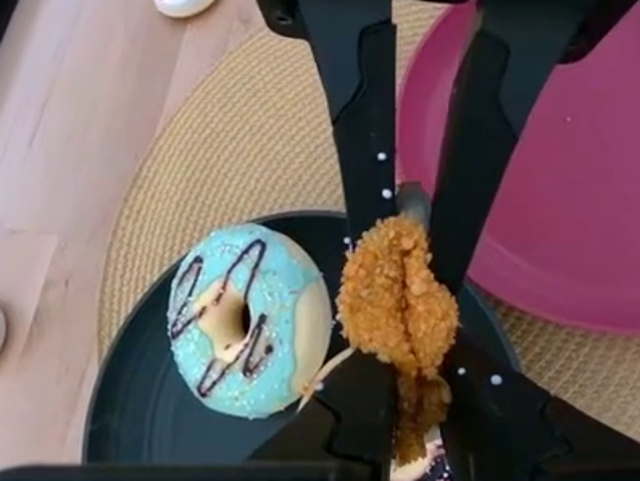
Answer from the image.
Depth of the surface at (365,147) from the viewer?
1. 6.5 cm
2. 9.3 cm
Answer: 2
In this image, which is closer: the surface at (555,202) or the round woven mat at (211,138)?
1. the round woven mat at (211,138)
2. the surface at (555,202)
Answer: 2
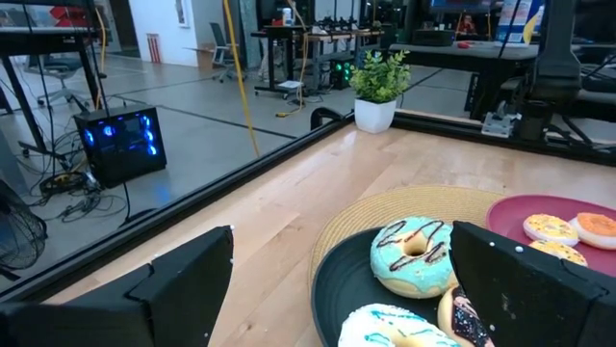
Depth of the teal donut at (412,255) from the viewer?
1. 48.4 cm
2. 28.3 cm
Answer: 2
In this image, which is closer: the surface at (259,58) or the surface at (338,222)?
1. the surface at (259,58)
2. the surface at (338,222)
Answer: 2
